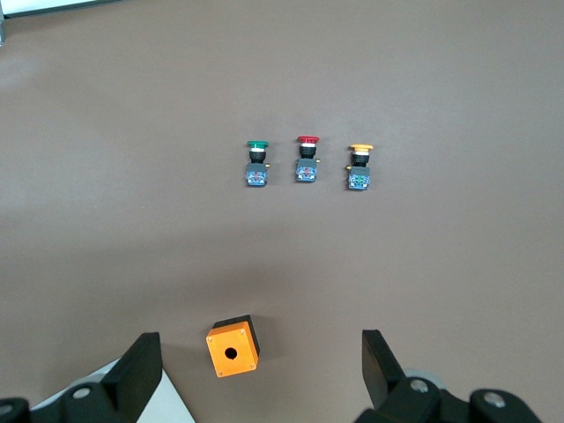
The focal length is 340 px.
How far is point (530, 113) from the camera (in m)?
0.582
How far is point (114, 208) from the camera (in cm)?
64.0
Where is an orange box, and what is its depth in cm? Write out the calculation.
Position in the image: (232, 343)
Edges: (225, 319), (240, 372)
Span in the image = sqrt((240 - 225)^2 + (372 - 319)^2) = 55 px
Actual span ≈ 9.6 cm
Depth = focal length * actual span / span in the image = 340 * 9.6 / 55 = 59.3 cm
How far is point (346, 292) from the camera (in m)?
0.634
